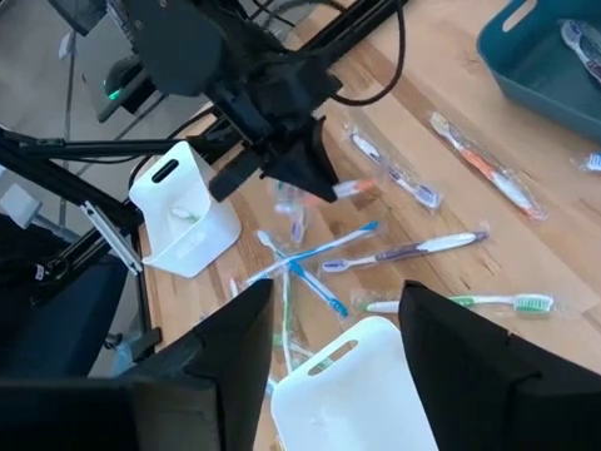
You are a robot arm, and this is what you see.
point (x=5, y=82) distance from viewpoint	4183 mm
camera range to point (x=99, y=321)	1290 mm
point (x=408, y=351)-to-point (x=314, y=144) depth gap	298 mm
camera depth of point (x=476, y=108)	495 mm
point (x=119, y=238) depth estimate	712 mm
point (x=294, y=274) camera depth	524 mm
